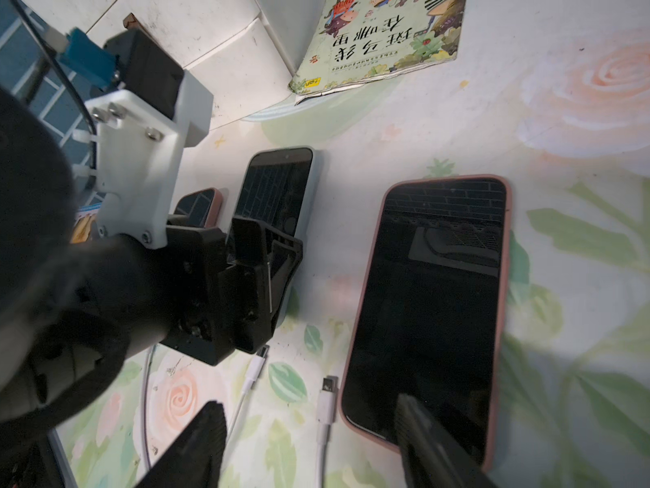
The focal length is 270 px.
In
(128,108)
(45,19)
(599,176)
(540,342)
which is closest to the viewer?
(128,108)

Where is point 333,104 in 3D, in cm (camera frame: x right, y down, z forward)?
(0.8, -13.5, 29.3)

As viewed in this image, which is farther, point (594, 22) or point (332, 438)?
point (594, 22)

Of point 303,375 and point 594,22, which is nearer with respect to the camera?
point 303,375

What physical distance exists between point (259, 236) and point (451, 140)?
0.161 m

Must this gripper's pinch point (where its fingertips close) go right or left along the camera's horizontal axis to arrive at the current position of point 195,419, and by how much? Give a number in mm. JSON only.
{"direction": "left", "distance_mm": 32}

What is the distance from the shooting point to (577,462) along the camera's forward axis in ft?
0.381

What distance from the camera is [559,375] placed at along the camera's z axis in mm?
130

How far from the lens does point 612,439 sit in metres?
0.115

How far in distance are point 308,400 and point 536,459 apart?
113mm

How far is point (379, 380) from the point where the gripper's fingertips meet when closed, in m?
0.072

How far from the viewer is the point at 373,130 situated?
25.0cm

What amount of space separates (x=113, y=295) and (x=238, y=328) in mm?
56

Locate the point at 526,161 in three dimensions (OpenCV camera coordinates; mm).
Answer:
(122, -46, 179)

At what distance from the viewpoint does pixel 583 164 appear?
0.165 meters

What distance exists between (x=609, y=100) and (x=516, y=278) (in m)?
0.115

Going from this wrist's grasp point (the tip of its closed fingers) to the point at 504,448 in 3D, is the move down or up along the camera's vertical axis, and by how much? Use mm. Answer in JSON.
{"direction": "down", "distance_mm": 31}

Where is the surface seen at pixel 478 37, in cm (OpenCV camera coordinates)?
(12.5, -15.8, 24.2)

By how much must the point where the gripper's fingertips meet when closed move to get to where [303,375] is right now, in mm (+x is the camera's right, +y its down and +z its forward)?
(-8, 29, 87)

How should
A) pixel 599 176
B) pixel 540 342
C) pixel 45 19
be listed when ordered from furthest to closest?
pixel 45 19
pixel 599 176
pixel 540 342

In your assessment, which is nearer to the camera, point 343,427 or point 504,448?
point 504,448

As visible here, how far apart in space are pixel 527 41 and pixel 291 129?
0.207 metres

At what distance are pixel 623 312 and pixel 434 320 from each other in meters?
0.076

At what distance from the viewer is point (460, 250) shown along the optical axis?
164 millimetres

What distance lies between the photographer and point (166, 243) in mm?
113

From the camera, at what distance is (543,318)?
0.141 meters

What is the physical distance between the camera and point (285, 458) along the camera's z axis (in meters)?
0.163
